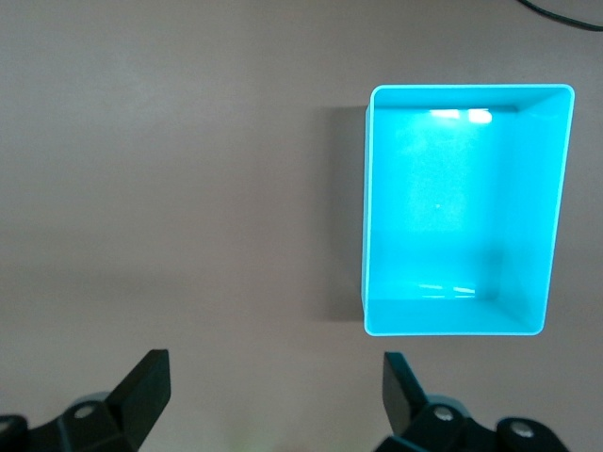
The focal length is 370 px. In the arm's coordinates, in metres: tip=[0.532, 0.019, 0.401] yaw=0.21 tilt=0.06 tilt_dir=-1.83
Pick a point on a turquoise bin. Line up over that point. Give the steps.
Turquoise bin: at (367, 208)
Spot straight below the gripper: (301, 222)
Offset right in the image ≈ 0.088 m
Offset up in the image ≈ 0.030 m
Image right, in the arm's axes = (cos(yaw), sin(yaw)) = (cos(0.21), sin(0.21)) = (0.978, 0.208)
Image up, in the arm's axes = (-sin(yaw), cos(yaw)) = (-0.208, 0.978)
Move = offset right * image right + offset up * image up = 0.088 * (0.978, 0.208) + 0.030 * (-0.208, 0.978) = (0.080, 0.048) m
New position = tip + move = (0.532, 0.019) + (0.080, 0.048) = (0.612, 0.067) m
Distance to move = sqrt(0.080^2 + 0.048^2) = 0.093 m
Lined up to begin with (within 0.02 m)? 0.093 >= 0.02, so no
